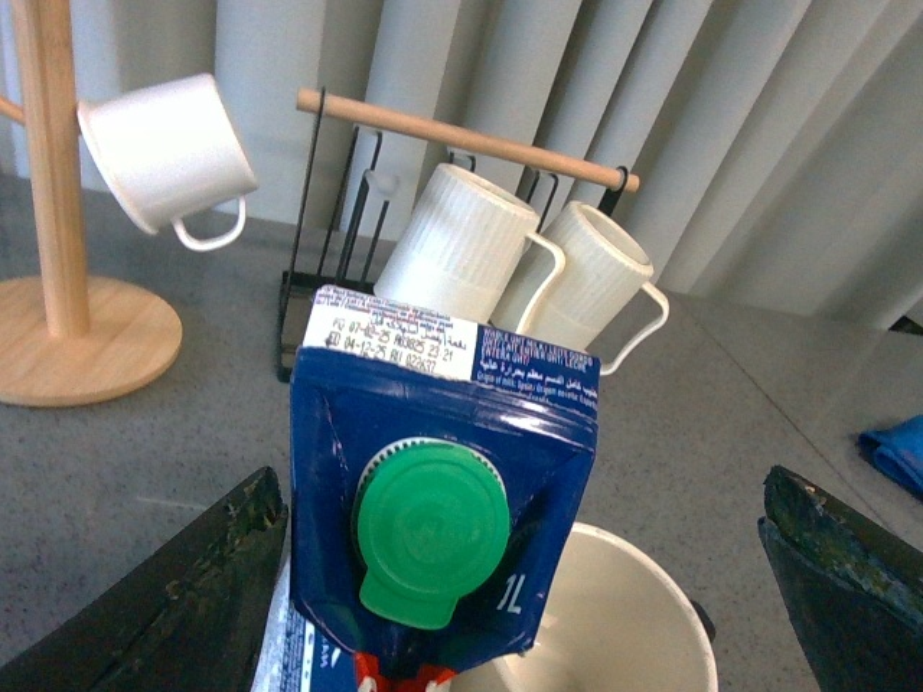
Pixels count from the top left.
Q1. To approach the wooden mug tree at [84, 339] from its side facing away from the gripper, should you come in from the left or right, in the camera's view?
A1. left

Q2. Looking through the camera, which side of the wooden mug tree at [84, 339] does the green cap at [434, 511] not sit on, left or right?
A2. left

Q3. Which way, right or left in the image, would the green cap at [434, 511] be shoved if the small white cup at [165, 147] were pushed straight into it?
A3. right

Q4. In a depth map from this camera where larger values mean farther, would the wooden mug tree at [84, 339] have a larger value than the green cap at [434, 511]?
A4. yes

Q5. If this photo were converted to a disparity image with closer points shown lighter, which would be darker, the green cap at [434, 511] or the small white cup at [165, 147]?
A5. the small white cup

